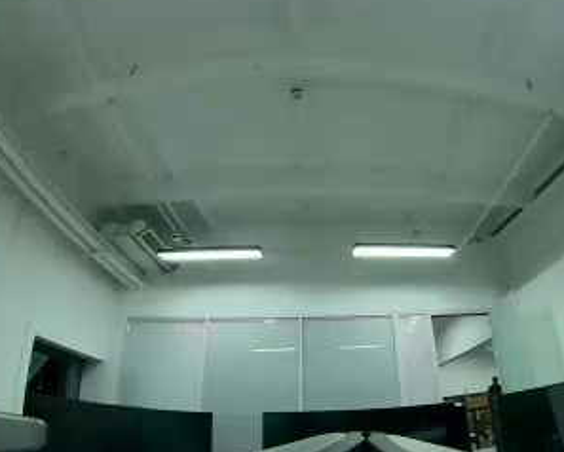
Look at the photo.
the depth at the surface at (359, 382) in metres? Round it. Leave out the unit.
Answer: 2.8
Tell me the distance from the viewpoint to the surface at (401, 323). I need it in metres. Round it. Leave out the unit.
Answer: 3.1
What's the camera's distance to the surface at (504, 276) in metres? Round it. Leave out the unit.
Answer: 3.2
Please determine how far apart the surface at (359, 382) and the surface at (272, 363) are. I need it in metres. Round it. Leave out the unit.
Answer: 1.0
